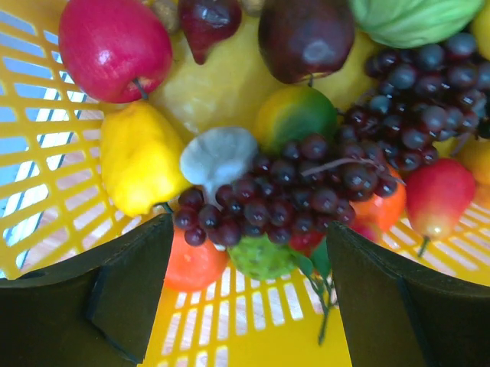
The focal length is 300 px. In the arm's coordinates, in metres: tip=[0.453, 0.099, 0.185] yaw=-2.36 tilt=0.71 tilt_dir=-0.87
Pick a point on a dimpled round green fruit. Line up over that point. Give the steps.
Dimpled round green fruit: pixel (262, 260)
Where the gripper would land: (243, 198)
Gap right in the image ≈ 0.017 m
Gap up in the image ≈ -0.055 m
Image right, in the arm's axes = (cos(yaw), sin(yaw)) = (cos(-2.36), sin(-2.36)) = (-0.710, -0.704)
Image up, in the arm's axes = (-sin(yaw), cos(yaw)) = (0.704, -0.710)
Move = gap right × image right + gap up × image up = 0.017 × (-0.710, -0.704) + (-0.055) × (0.704, -0.710) = (-0.051, 0.027) m
New position = tip + move = (0.453, 0.099) + (-0.051, 0.027) = (0.402, 0.126) m
Length of the move = √((-0.051)² + 0.027²) = 0.058 m
Lined up already (within 0.02 m)? 0.058 ≥ 0.02, so no
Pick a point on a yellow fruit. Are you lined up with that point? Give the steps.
Yellow fruit: pixel (473, 156)
Where the gripper would land: (243, 198)
Gap right in the image ≈ 0.219 m
Gap up in the image ≈ 0.031 m
Image right, in the arm's axes = (cos(yaw), sin(yaw)) = (cos(-2.36), sin(-2.36)) = (-0.710, -0.704)
Image up, in the arm's axes = (-sin(yaw), cos(yaw)) = (0.704, -0.710)
Move = gap right × image right + gap up × image up = 0.219 × (-0.710, -0.704) + 0.031 × (0.704, -0.710) = (-0.134, -0.176) m
New position = tip + move = (0.453, 0.099) + (-0.134, -0.176) = (0.319, -0.077) m
Length of the move = √((-0.134)² + (-0.176)²) = 0.221 m
Lined up (within 0.02 m)? 0.221 ≥ 0.02, so no
